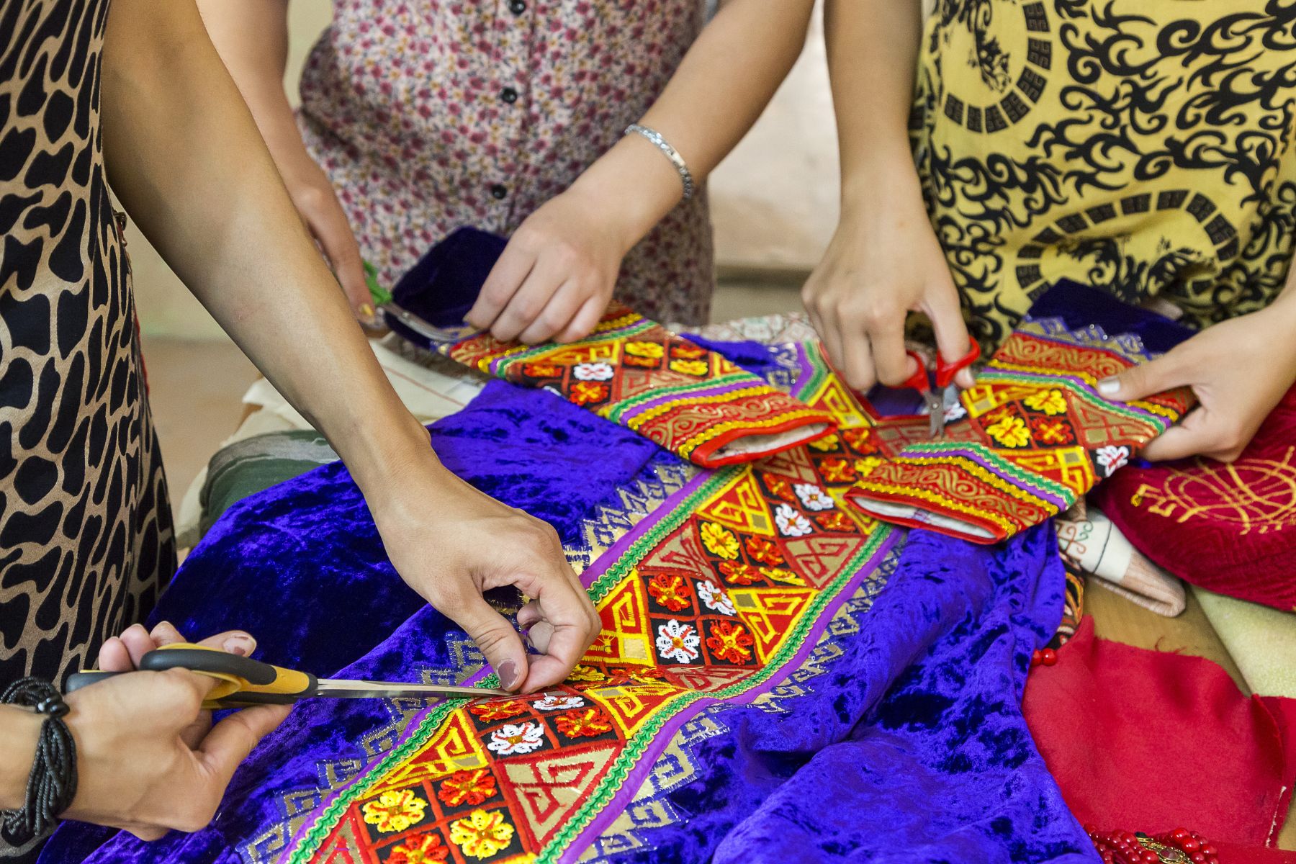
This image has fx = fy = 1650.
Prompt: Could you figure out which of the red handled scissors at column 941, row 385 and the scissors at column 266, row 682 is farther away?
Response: The red handled scissors

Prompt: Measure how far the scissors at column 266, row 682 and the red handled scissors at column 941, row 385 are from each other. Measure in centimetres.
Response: 67.2 centimetres

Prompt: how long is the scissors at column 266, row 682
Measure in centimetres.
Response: 22.8 centimetres

